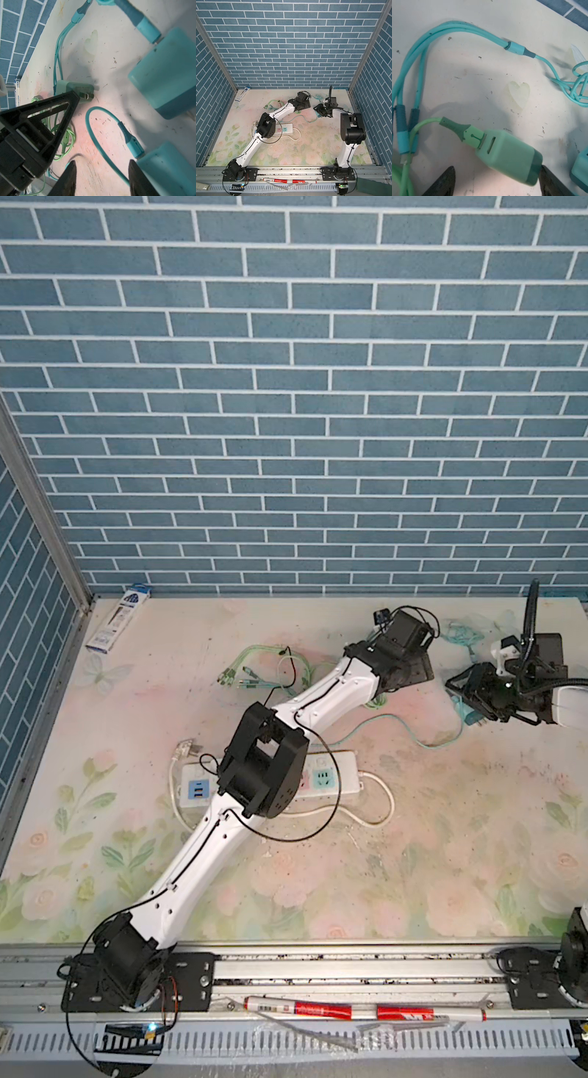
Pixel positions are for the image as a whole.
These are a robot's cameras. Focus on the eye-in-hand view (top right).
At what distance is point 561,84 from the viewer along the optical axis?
0.158m

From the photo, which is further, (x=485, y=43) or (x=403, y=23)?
(x=485, y=43)

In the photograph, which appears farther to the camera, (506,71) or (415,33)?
(506,71)

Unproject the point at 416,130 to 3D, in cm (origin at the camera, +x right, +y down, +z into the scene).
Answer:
(-5.9, 2.5, 9.1)

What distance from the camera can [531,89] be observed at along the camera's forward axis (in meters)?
0.148

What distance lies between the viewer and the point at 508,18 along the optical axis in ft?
0.519

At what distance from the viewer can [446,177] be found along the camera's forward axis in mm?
77

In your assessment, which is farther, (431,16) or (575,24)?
(575,24)

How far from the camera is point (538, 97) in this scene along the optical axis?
0.492 feet

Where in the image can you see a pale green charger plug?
(508, 156)

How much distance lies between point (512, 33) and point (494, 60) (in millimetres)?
52

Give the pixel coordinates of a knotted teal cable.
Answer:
[586, 84]

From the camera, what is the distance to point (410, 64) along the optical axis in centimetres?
10.0

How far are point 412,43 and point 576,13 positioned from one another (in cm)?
31.5

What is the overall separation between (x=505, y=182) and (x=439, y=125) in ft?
0.285

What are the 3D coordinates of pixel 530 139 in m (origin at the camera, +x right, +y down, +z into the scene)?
(0.051, 0.049, 0.132)

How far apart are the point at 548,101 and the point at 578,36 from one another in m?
0.163

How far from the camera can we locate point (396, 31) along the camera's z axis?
105 mm

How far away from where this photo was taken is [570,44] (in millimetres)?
205
